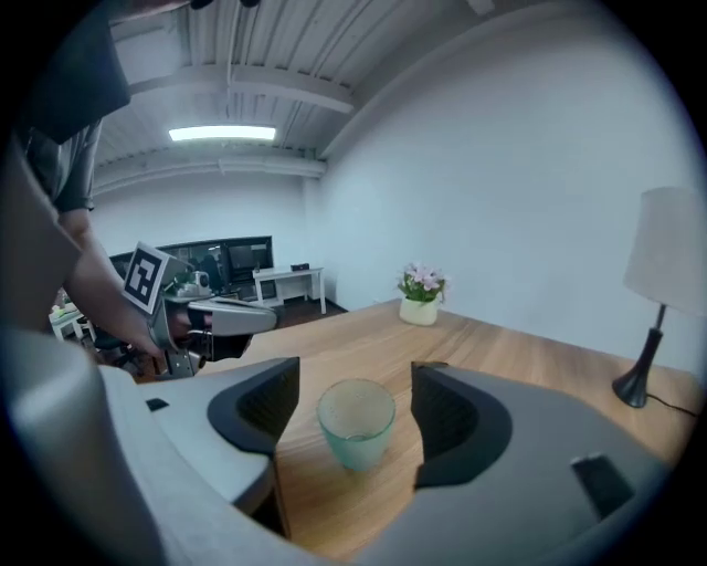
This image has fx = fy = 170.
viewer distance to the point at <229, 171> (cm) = 220.6
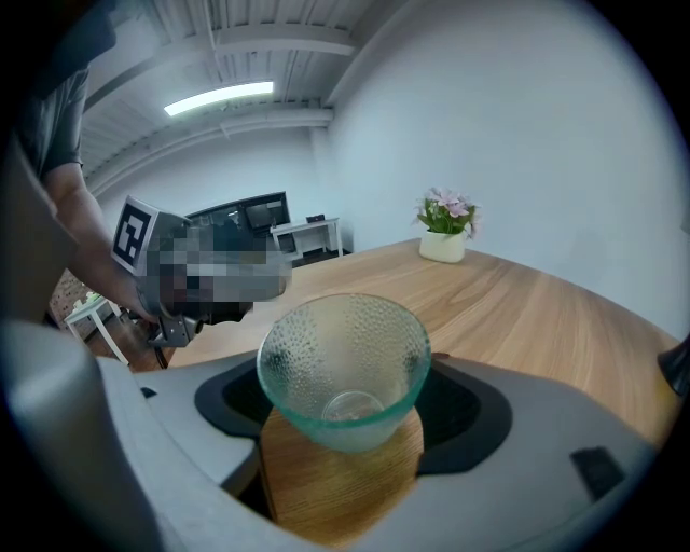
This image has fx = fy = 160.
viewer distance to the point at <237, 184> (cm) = 235.1
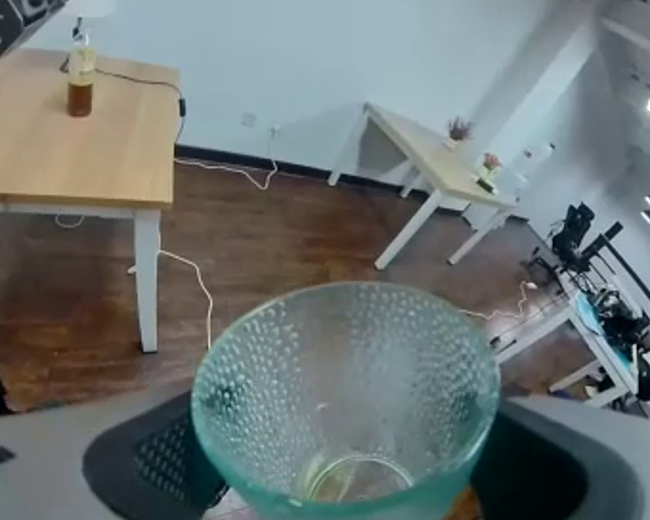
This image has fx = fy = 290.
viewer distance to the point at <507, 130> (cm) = 214.2
